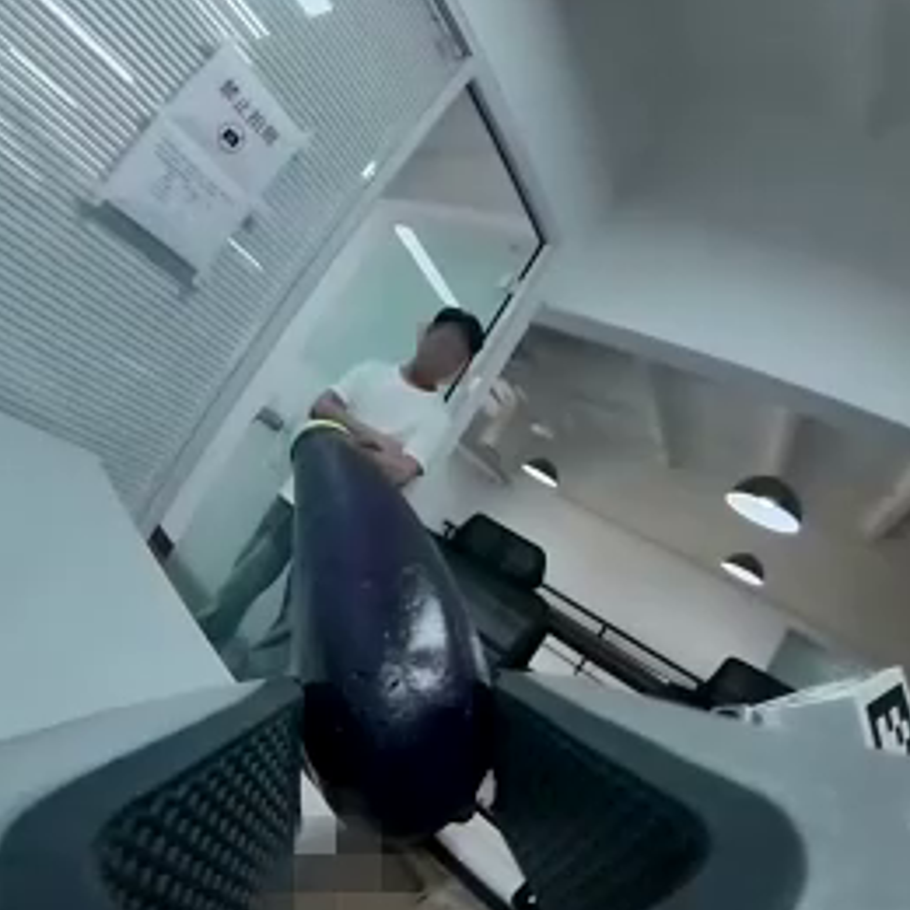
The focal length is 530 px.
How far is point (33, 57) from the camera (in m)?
0.80
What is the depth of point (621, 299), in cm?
224.9
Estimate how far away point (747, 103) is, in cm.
218.1
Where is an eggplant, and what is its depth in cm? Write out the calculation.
Location: (386, 600)
Opposite edges: (290, 641), (467, 618)
Size in the image = sqrt((467 - 290)^2 + (641 - 618)^2) = 178 px
True size: about 3.8 cm
Depth = focal length * true size / size in the image = 530 * 3.8 / 178 = 11.3 cm
